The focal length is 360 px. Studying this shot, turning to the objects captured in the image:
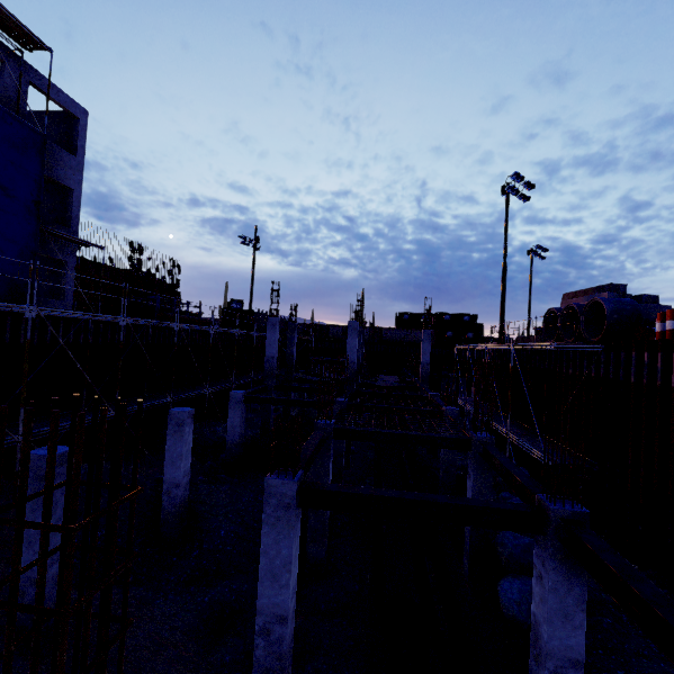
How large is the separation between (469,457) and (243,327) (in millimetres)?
33380

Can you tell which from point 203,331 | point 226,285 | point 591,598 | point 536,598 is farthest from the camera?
point 226,285

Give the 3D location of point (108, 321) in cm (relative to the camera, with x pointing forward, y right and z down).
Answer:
(1626, -1026, -70)

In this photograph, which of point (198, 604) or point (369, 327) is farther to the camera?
point (369, 327)

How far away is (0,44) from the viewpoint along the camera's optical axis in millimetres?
15786

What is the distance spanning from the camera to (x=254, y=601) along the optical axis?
10.4 m

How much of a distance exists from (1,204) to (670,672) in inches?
965

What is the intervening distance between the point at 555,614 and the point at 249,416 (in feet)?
81.6

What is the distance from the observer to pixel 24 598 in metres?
7.21

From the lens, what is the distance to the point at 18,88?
16.5 metres

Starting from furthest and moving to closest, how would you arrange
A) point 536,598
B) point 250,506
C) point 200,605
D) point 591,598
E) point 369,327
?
point 369,327, point 250,506, point 200,605, point 591,598, point 536,598

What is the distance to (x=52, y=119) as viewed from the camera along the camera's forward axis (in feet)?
67.8

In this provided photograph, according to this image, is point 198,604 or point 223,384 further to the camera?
point 223,384

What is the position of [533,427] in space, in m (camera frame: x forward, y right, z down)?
(17.33, 9.51, 4.35)

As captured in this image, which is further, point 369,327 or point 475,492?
point 369,327

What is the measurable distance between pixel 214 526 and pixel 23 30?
22063mm

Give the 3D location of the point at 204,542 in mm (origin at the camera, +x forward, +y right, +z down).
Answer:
(12089, -4407, 6867)

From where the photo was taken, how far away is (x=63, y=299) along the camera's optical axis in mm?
19804

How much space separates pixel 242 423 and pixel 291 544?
1149cm

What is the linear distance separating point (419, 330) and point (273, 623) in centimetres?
4833

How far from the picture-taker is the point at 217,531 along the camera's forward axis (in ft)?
41.1

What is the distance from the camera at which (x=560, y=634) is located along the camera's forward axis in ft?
19.8

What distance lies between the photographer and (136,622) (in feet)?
28.9
